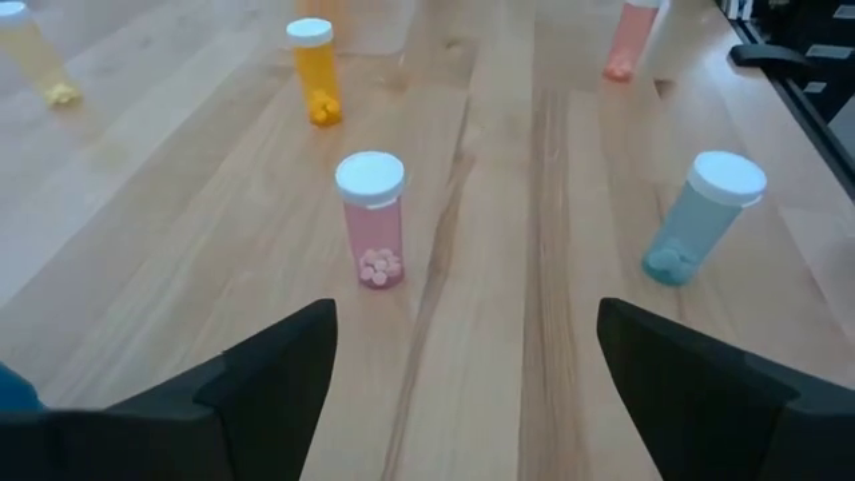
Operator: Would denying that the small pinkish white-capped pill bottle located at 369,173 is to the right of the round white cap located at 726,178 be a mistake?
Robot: No.
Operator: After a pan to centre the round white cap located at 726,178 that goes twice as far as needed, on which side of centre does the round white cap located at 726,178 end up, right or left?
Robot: Left.
